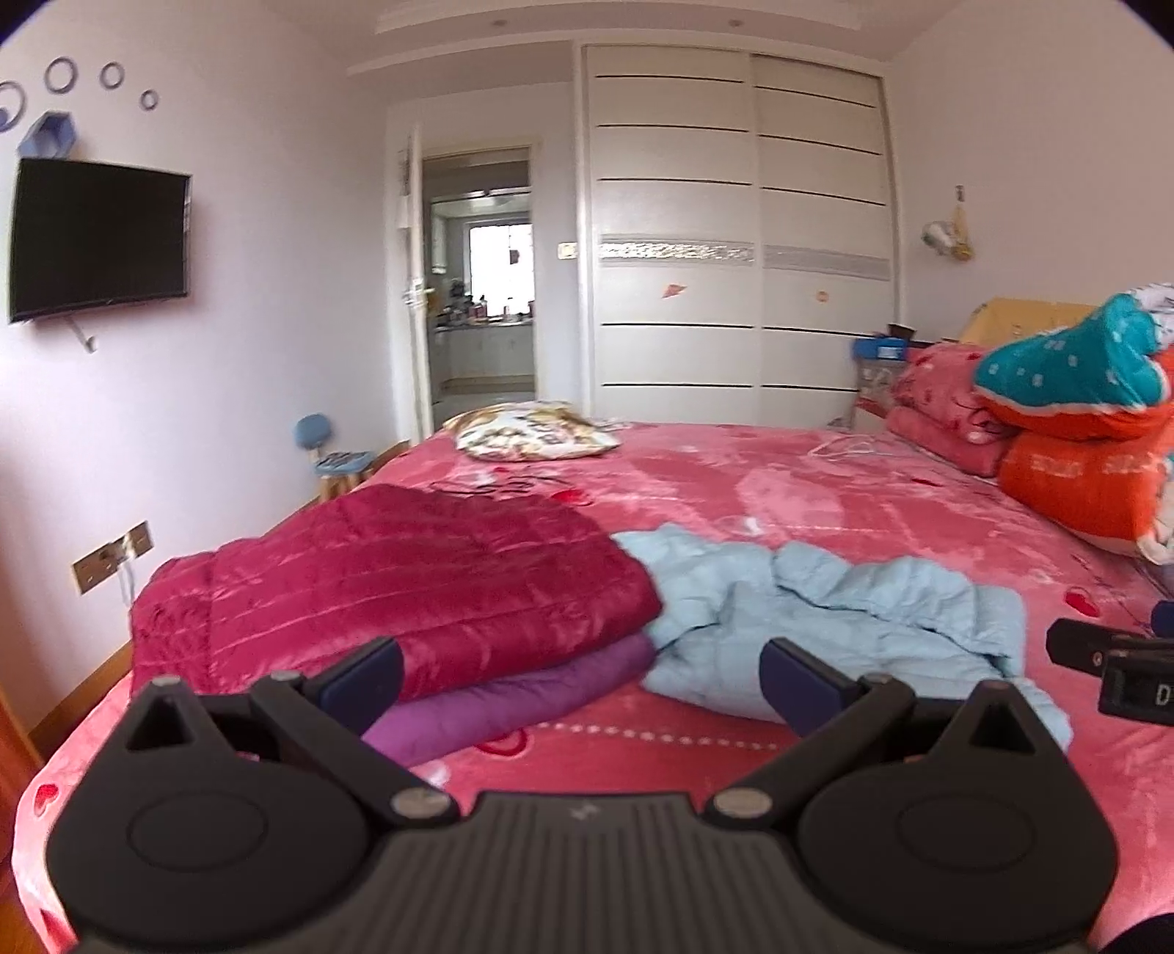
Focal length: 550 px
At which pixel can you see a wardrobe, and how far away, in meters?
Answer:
column 734, row 243, 2.28 meters
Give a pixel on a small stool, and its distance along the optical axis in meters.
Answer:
column 334, row 459, 2.24 meters
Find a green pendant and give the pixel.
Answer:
Not visible
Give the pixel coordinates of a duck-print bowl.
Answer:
Duck-print bowl not visible
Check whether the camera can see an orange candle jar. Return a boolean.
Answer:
False
